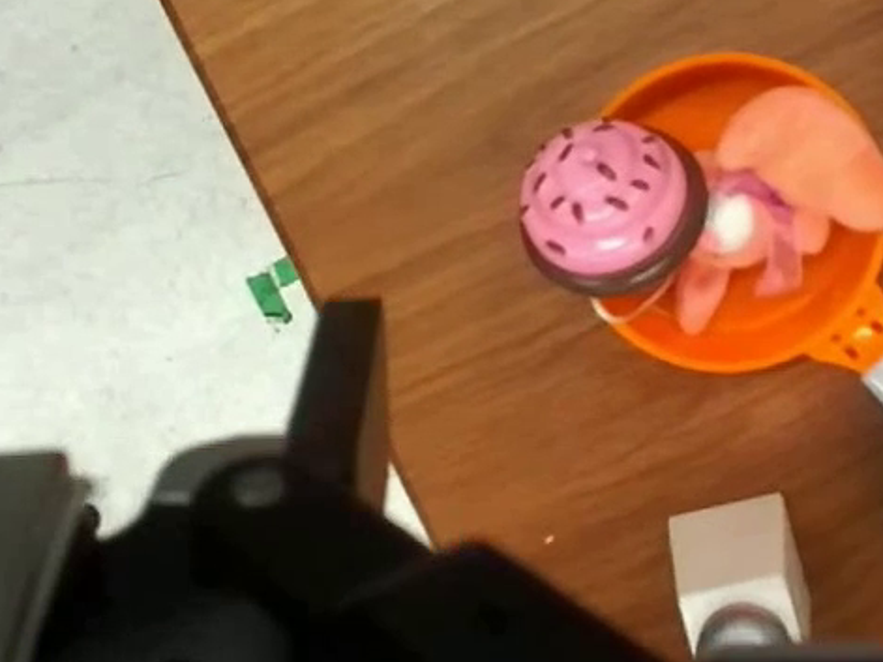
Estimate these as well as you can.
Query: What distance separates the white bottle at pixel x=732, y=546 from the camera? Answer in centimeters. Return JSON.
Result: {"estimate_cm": 38.4}
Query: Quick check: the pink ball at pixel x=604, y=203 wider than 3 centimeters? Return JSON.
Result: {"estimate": true}
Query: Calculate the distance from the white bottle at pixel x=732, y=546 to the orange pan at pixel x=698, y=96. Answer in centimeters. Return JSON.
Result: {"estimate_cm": 12.7}
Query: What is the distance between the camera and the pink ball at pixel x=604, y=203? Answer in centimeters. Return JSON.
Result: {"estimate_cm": 34.0}
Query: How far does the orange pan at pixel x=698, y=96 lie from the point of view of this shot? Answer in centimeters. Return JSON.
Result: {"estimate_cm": 39.3}
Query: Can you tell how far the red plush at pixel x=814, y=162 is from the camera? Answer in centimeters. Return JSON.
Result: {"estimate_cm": 35.8}
